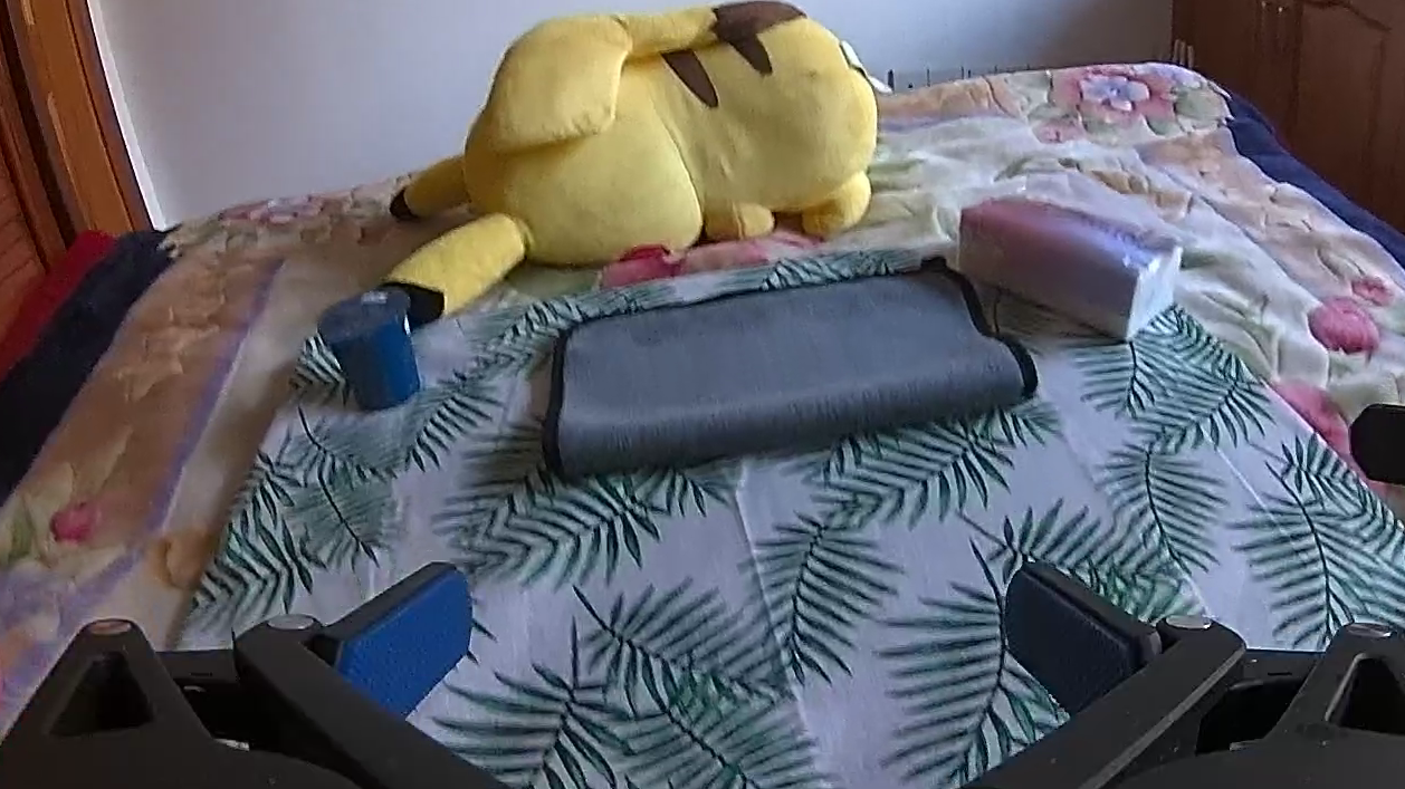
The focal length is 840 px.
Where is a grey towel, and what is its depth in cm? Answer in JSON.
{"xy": [776, 375], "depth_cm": 50.8}
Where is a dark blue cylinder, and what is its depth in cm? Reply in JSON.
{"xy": [376, 347], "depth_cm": 51.3}
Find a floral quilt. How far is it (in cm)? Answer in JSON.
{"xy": [1296, 230], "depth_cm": 70.4}
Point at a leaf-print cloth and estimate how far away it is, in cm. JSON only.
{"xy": [693, 611], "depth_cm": 37.8}
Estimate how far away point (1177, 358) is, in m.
0.517
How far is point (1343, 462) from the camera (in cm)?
41.0
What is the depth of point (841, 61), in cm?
71.8
